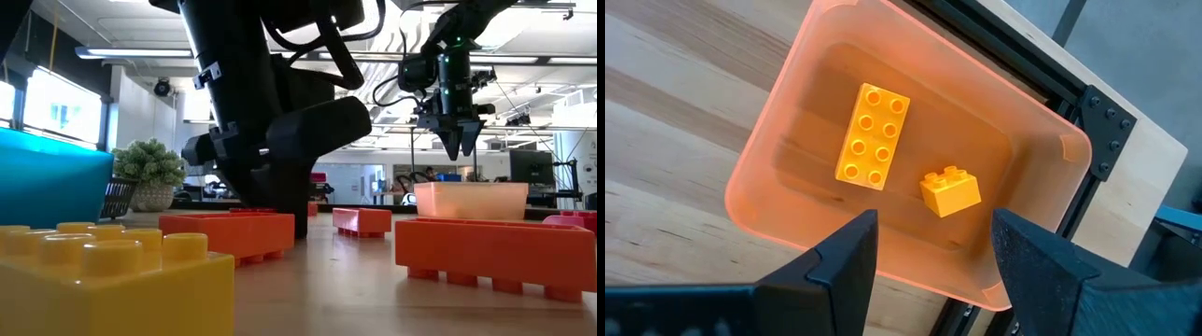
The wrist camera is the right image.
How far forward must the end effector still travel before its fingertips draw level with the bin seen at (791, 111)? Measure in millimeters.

~103 millimeters.

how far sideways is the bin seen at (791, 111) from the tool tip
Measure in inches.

Left 3.5 inches.

